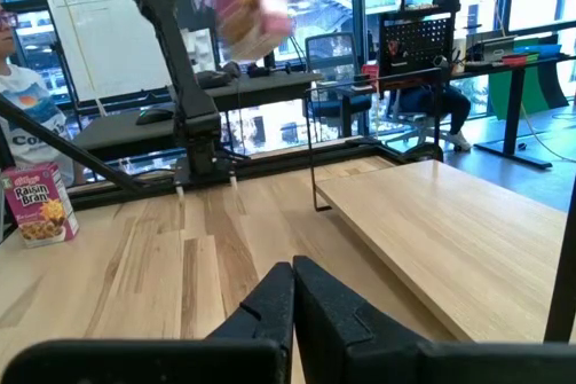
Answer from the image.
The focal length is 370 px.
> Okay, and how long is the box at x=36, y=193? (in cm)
12.3 centimetres
